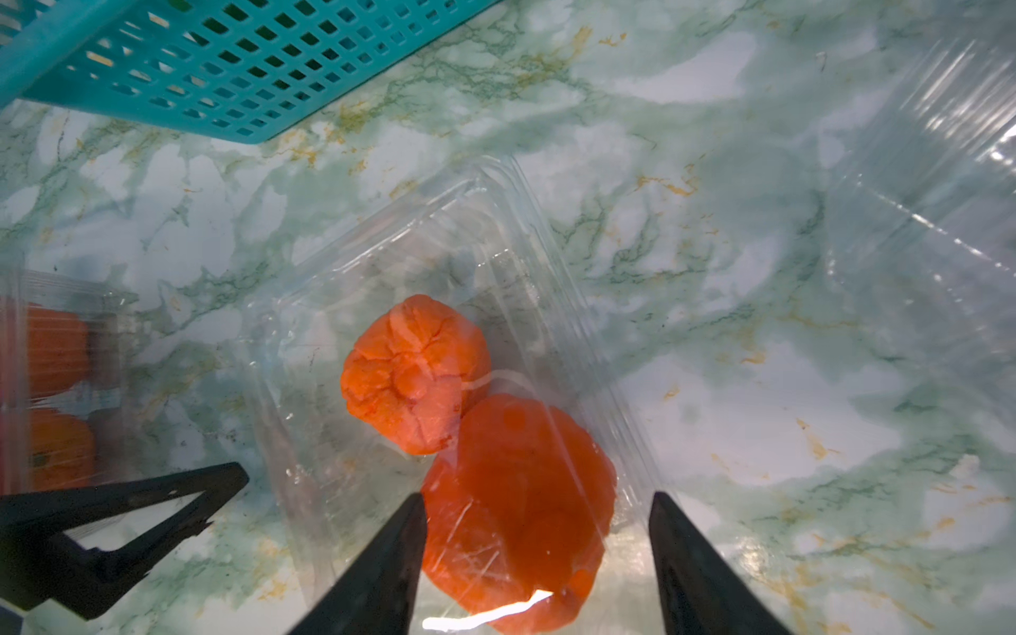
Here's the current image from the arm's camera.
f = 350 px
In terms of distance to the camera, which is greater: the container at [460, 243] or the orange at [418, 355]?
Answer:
the container
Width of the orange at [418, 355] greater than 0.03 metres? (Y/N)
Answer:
Y
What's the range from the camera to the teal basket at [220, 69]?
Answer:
approx. 0.169 metres
